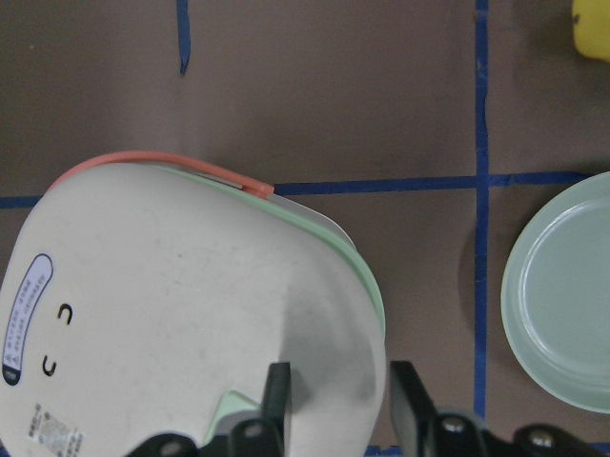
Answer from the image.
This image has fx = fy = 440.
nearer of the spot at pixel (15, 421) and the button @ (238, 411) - the button @ (238, 411)
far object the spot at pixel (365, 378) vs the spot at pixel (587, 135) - the spot at pixel (587, 135)
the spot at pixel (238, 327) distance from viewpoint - 176 mm
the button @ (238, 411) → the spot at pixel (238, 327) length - 32 mm
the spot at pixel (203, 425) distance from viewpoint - 176 mm
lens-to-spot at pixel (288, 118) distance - 372 mm
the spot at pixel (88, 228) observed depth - 201 mm
